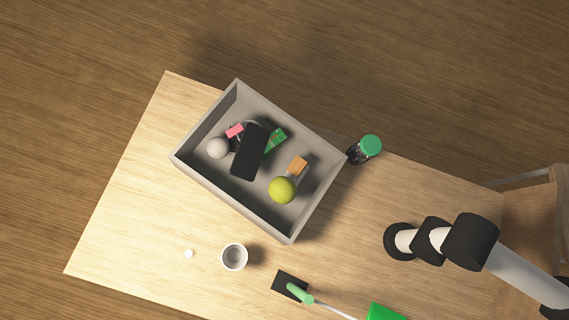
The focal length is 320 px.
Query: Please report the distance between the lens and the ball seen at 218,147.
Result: 88.6 centimeters
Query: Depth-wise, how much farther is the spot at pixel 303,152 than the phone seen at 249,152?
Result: 14.2 centimeters
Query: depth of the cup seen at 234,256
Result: 90.1 centimeters
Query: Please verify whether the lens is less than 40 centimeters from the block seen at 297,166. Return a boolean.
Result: False
